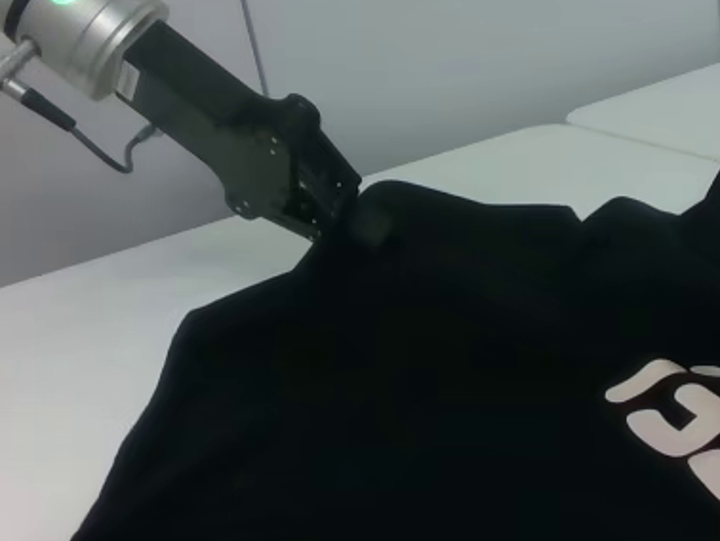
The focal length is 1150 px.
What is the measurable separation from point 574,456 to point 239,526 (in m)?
0.12

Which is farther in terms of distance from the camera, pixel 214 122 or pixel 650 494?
pixel 214 122

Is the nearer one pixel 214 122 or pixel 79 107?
pixel 214 122

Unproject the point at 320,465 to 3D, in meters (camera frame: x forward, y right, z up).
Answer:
(0.438, -0.014, -0.073)

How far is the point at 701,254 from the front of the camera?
19.98 inches

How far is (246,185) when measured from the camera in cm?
58.5

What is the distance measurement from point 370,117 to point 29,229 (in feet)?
0.87

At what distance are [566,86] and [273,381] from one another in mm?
533

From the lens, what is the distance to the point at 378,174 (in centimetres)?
92.4

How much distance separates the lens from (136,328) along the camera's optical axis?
63.8cm

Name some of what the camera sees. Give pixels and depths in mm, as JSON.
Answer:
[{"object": "shirt", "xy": [553, 480], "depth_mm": 396}]

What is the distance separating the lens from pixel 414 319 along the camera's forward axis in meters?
0.52

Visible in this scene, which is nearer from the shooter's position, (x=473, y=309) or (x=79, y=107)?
(x=473, y=309)

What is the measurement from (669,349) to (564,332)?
43 millimetres

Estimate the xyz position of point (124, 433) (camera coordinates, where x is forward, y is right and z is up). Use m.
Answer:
(0.523, -0.103, -0.071)

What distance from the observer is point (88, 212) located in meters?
0.86

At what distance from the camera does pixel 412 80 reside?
90.7cm

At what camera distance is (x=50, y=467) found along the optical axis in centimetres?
50.7
